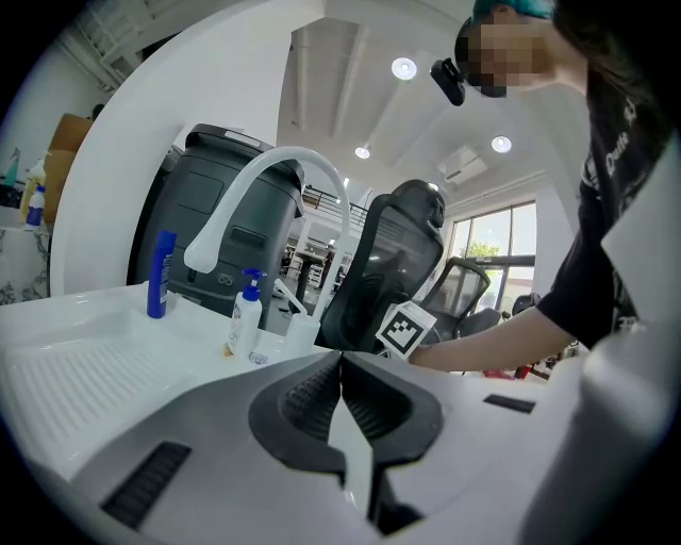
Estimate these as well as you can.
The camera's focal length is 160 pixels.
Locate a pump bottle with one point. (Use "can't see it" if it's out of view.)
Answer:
(x=245, y=316)
